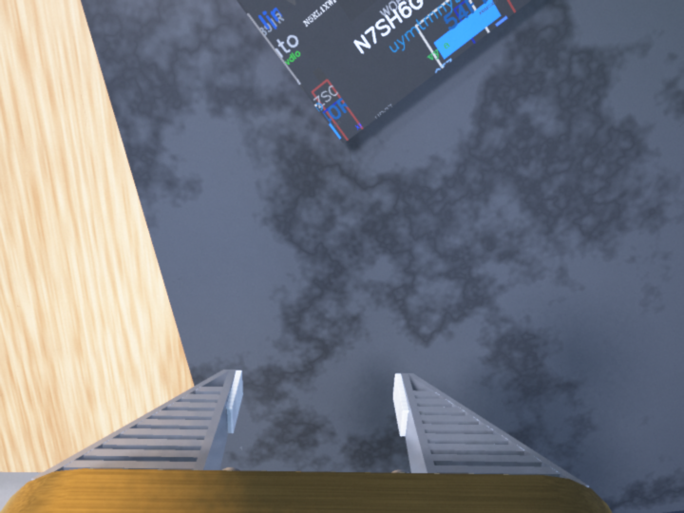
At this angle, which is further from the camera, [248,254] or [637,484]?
[637,484]

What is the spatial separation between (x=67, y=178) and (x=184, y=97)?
0.245 ft

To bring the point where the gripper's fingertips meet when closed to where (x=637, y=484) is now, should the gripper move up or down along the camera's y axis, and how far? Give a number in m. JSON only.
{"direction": "down", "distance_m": 0.110}

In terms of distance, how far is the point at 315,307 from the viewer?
0.946ft

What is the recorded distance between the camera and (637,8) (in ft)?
0.773

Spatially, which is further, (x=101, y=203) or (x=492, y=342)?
(x=492, y=342)

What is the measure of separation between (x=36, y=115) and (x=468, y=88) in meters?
0.210

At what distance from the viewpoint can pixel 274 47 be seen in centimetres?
23.0

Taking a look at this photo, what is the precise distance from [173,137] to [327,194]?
0.081 meters

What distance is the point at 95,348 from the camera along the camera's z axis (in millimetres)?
297

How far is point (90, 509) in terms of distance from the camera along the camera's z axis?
8.9cm

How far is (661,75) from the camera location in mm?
246

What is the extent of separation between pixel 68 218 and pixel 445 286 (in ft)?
0.668

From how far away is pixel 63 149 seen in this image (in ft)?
0.841

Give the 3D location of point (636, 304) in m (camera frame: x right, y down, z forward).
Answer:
(0.166, 0.027, 0.290)

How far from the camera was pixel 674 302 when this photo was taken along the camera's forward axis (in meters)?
0.290

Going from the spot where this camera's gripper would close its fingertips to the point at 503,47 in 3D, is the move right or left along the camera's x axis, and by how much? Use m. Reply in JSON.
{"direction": "right", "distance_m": 0.083}

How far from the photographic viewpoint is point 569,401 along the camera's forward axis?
31.3cm

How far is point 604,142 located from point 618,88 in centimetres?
2.5

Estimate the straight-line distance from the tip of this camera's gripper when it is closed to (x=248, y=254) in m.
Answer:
0.133

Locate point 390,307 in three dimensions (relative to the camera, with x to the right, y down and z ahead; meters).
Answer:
(0.027, 0.029, 0.289)

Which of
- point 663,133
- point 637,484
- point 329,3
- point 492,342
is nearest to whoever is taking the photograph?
point 329,3

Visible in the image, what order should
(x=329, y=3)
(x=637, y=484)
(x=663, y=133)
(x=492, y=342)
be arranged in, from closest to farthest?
1. (x=329, y=3)
2. (x=663, y=133)
3. (x=492, y=342)
4. (x=637, y=484)

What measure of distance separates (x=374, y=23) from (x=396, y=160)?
2.54 inches

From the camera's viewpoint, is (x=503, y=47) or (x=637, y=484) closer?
(x=503, y=47)

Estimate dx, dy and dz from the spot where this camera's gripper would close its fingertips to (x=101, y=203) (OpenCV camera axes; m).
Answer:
(-0.118, -0.066, 0.109)

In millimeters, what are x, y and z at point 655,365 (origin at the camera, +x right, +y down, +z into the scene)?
(186, 64, 305)
